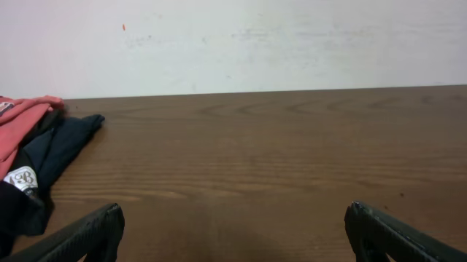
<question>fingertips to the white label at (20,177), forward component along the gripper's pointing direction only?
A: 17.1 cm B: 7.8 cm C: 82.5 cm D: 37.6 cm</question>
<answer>A</answer>
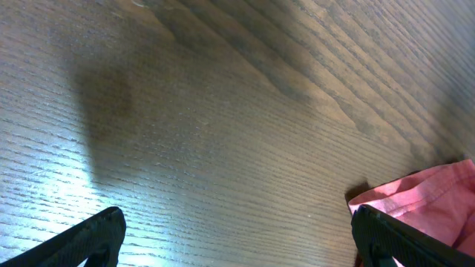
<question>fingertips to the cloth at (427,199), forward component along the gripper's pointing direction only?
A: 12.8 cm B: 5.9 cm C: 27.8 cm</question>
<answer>A</answer>
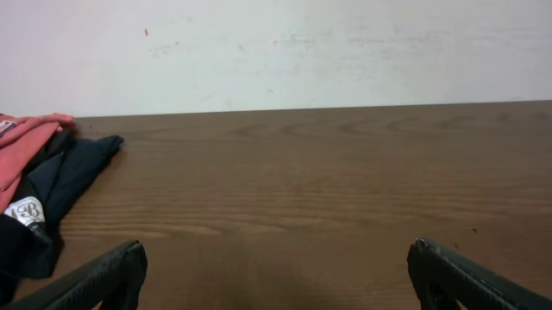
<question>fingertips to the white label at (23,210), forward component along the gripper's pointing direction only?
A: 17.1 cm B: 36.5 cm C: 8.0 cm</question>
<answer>A</answer>
